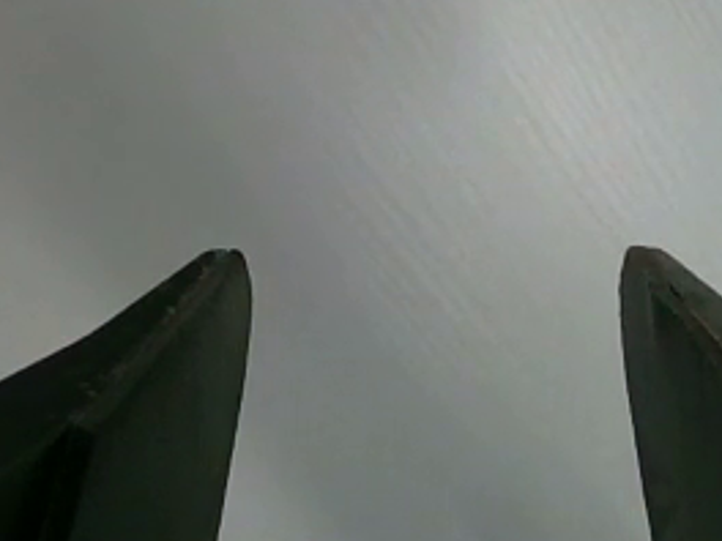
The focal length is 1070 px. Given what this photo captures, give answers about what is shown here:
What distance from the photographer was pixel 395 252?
1.131ft

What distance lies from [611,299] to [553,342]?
0.024m

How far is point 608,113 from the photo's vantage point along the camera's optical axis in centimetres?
32.5

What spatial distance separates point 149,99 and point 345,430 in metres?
0.129

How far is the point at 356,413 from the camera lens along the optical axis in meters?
0.368

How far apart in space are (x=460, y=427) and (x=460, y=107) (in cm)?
11.2

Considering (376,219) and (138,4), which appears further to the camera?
(376,219)

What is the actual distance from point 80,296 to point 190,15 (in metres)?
0.100

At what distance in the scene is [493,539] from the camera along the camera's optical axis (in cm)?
38.8

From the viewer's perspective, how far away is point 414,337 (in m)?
0.357

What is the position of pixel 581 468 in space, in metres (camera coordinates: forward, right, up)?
(0.376, 0.076, -0.068)

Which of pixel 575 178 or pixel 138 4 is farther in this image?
pixel 575 178

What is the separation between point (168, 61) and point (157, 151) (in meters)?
0.029

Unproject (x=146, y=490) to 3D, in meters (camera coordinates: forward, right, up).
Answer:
(0.104, -0.020, -0.020)

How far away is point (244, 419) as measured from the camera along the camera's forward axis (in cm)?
36.9

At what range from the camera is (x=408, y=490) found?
0.380 metres

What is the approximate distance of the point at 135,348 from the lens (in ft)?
0.355

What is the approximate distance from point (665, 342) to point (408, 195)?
0.221 meters

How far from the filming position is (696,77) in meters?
0.320

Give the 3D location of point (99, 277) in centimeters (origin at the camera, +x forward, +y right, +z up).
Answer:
(34.9, -8.3, -0.1)
